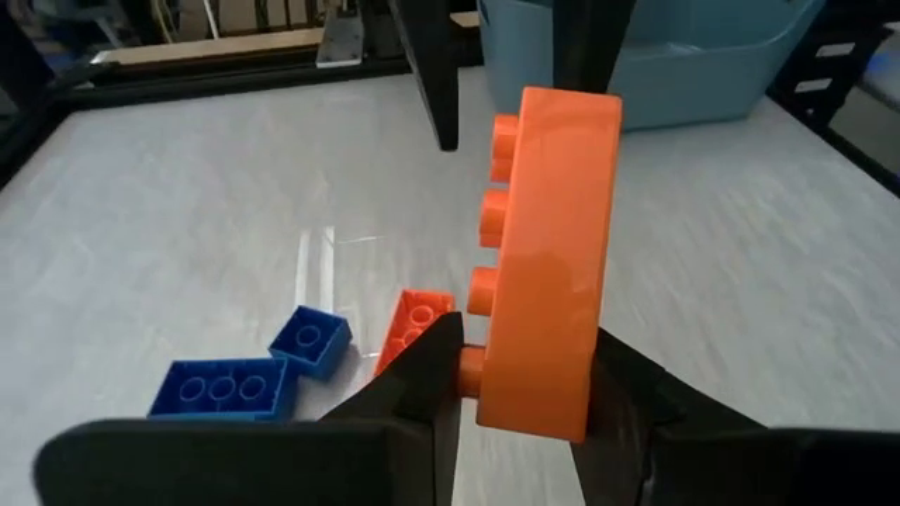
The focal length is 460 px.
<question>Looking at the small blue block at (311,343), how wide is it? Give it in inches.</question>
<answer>1.4</answer>
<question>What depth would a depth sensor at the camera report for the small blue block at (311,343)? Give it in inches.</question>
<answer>9.7</answer>
